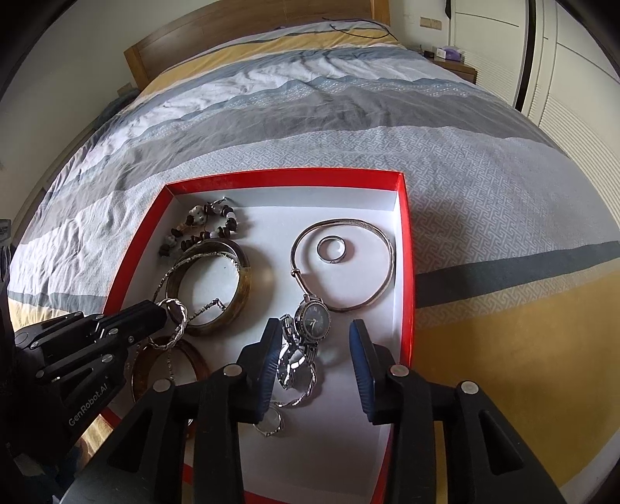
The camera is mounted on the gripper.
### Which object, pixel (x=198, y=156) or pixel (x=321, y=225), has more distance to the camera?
pixel (x=198, y=156)

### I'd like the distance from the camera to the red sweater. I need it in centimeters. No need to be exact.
not in this picture

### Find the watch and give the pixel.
(x=312, y=318)

